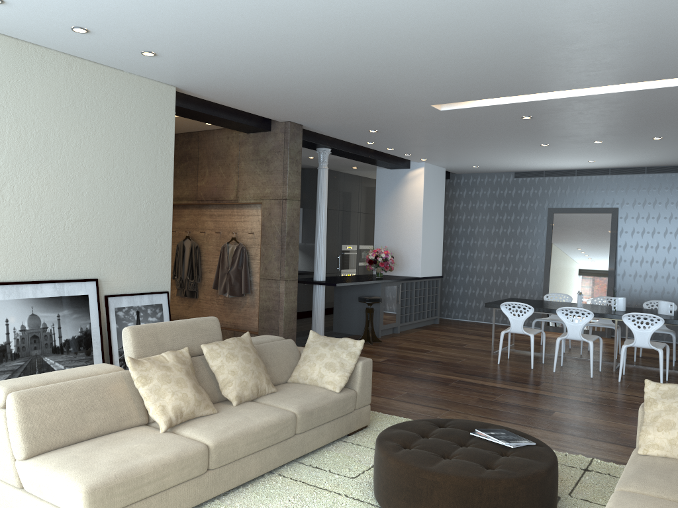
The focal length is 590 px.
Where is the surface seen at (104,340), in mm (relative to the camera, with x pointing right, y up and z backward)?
(-2078, -767, -5213)

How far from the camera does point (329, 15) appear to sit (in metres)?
3.82

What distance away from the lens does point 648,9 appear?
140 inches

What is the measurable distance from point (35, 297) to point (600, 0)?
4.50 meters

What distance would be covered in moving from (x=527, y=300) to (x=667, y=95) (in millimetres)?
4016

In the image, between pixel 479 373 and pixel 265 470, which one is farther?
pixel 479 373

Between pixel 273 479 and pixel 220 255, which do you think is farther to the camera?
pixel 220 255

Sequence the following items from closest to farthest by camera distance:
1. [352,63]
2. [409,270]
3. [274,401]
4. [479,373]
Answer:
[274,401] → [352,63] → [479,373] → [409,270]

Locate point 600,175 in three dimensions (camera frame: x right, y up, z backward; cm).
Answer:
(469, 141, -1055)

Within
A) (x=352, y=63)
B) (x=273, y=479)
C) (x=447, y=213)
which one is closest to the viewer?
(x=273, y=479)

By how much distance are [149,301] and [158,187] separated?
110 centimetres

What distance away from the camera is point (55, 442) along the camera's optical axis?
3.07 meters

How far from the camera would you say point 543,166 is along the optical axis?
34.5ft

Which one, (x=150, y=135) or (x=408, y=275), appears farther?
(x=408, y=275)

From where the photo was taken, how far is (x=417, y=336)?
9.73m

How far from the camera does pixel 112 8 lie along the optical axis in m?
3.82

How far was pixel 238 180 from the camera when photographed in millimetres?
7711

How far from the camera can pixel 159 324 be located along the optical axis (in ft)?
12.8

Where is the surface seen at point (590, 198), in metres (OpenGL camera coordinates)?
(4.55, 1.00, -10.64)

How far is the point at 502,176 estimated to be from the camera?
11.5 metres

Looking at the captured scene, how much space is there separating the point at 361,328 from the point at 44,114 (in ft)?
20.0

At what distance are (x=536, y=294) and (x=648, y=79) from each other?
21.8ft

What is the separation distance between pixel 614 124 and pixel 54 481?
6595 mm
